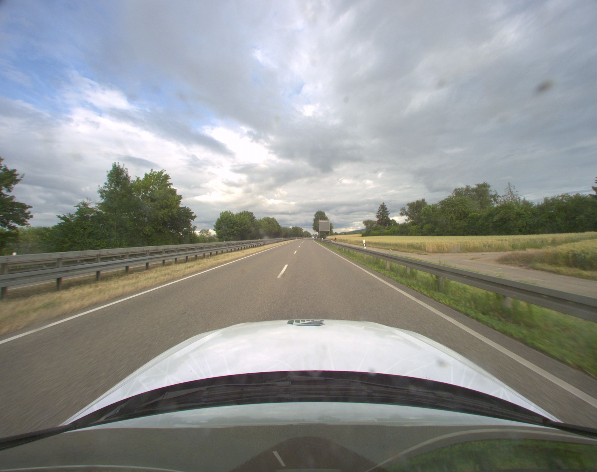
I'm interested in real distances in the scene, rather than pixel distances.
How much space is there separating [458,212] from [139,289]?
6889 cm

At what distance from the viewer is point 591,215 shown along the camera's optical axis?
28.7m

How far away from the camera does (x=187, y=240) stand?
3832 centimetres

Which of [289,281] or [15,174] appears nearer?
[289,281]

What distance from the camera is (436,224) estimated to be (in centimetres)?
7219

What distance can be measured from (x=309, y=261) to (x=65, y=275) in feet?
33.8

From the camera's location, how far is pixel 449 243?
23.6 meters

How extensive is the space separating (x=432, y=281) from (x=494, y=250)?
20856 mm

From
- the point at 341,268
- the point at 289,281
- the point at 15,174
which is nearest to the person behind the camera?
the point at 289,281

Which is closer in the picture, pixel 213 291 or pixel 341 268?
pixel 213 291

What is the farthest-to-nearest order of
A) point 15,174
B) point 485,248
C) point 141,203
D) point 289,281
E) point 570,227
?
point 570,227
point 141,203
point 485,248
point 15,174
point 289,281

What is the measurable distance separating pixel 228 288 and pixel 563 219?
4700cm

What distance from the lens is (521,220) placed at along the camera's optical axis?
120 feet

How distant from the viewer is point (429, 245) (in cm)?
2506

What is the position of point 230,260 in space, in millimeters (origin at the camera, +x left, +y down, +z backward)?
(4807, 1674, -14884)

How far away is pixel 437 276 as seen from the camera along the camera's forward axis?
614cm

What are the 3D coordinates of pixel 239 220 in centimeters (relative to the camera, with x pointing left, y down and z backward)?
(1784, -384, -6340)

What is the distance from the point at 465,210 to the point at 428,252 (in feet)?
145

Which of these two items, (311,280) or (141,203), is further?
(141,203)

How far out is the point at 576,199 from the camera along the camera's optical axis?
37.6m

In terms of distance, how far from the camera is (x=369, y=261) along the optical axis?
12.5 meters

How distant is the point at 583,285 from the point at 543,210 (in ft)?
128

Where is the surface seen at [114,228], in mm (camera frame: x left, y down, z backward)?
(19463, -683, -23054)
